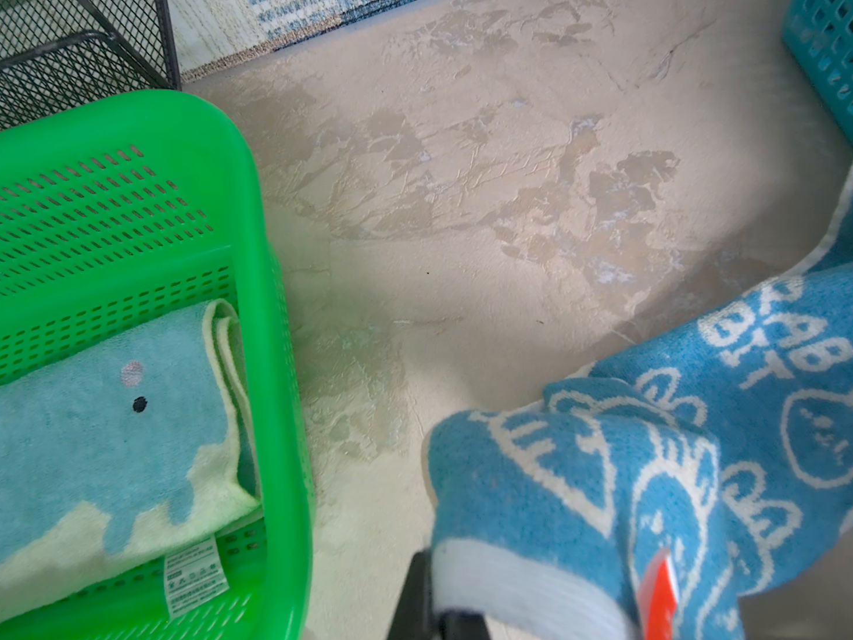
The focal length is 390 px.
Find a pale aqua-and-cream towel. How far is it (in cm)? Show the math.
Location: (54, 443)
Opposite edges: (22, 377), (108, 578)
Size in pixels = sqrt((108 - 22)^2 + (578 - 377)^2) = 219 px
Physical size ≈ 12.7 cm
Distance from the camera = focal length * physical size / size in pixels = 390 * 12.7 / 219 = 22.6 cm
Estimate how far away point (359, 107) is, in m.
0.295
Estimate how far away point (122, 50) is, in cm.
18.4
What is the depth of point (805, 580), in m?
0.195
